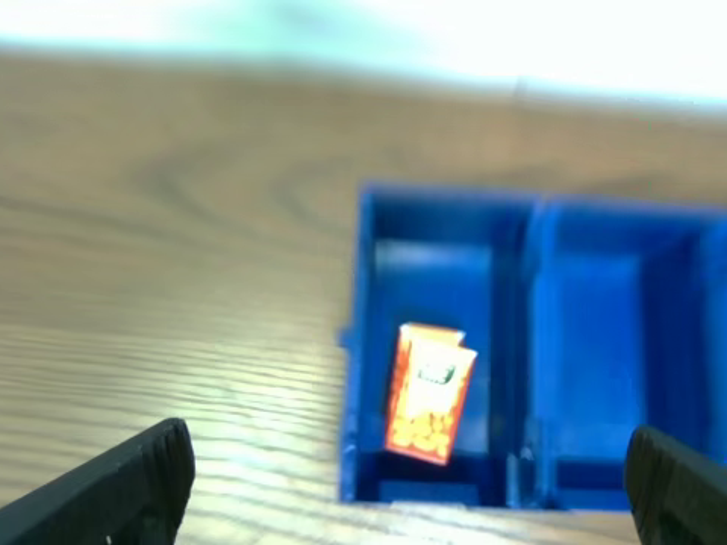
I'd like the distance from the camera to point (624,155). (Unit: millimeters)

About 351mm.

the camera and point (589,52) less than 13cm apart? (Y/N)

N.

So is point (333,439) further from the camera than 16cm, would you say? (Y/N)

Y.

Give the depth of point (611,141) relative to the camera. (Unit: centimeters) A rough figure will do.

About 35cm.

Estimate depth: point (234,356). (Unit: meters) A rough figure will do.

About 0.32m.

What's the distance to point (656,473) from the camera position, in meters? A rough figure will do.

About 0.08m.

